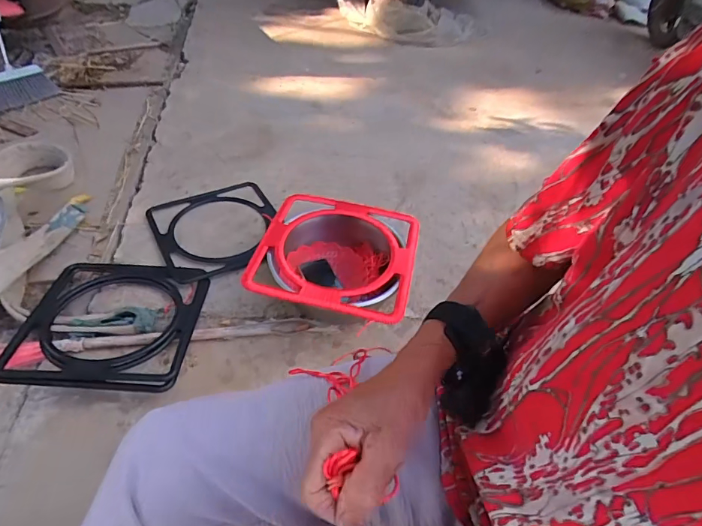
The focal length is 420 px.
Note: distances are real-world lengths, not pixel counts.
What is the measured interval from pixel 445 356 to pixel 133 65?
2196 mm

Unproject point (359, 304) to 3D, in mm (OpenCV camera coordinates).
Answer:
(16, 83, 849)

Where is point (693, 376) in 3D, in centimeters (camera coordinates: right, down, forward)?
(14.8, 4.9, 18.9)

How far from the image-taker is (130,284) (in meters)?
0.999

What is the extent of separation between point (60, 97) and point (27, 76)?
0.128m

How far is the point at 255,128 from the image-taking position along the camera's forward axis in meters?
1.504

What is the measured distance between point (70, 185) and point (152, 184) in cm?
25.2

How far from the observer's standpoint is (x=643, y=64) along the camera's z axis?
211.7 centimetres

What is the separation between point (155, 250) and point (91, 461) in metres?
0.524

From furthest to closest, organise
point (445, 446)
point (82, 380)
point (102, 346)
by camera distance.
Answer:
point (102, 346) > point (82, 380) > point (445, 446)

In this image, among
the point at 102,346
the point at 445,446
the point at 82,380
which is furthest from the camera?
the point at 102,346

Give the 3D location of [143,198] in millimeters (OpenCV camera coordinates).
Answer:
(-625, -195, 1244)

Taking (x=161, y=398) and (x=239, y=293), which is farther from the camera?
(x=239, y=293)

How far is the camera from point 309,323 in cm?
94.1

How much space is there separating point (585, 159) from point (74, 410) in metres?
0.919

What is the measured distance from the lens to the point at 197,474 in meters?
0.367

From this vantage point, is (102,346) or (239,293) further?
(239,293)

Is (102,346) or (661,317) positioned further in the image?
(102,346)

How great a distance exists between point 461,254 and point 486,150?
0.517 meters

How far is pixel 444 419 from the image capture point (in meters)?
0.381

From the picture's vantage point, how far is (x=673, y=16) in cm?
210.1

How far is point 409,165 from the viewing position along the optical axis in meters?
1.459

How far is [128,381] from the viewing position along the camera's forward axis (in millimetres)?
785
